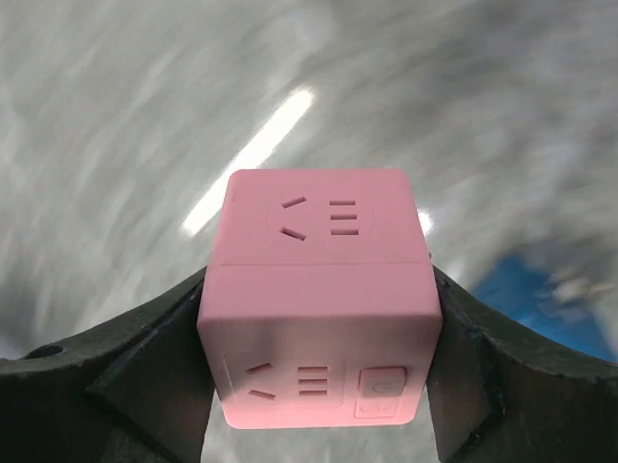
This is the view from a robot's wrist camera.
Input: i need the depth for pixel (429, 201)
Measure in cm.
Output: 24.1 cm
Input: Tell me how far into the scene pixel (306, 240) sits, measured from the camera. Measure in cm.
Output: 12.0 cm
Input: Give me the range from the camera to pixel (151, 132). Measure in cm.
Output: 26.6 cm
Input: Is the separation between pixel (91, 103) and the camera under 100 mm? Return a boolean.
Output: false
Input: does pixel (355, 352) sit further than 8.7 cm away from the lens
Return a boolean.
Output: true
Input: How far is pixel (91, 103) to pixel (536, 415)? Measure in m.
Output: 0.283 m
